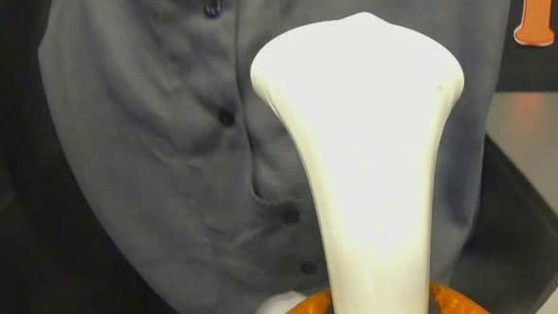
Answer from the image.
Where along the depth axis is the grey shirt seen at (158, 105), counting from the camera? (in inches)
10.9
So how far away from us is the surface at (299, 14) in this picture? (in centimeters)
24.2
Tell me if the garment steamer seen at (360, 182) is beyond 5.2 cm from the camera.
yes
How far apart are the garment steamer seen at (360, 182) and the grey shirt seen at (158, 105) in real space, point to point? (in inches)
9.0
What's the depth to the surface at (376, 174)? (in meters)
0.111
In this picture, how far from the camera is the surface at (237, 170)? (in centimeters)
29.4
